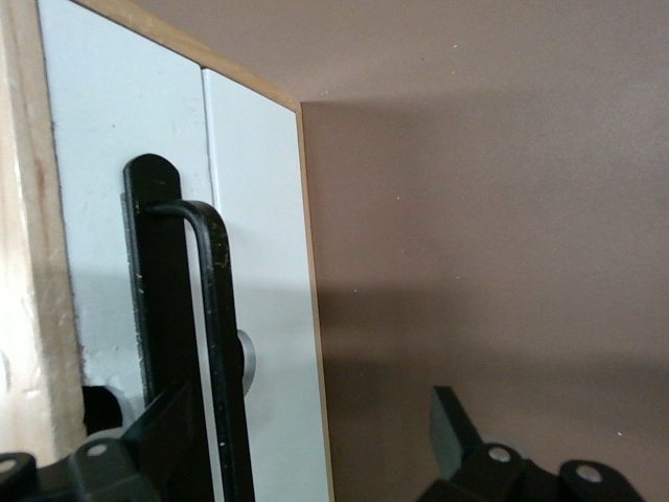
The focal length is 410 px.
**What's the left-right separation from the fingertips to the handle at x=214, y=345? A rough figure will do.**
4 cm to the left

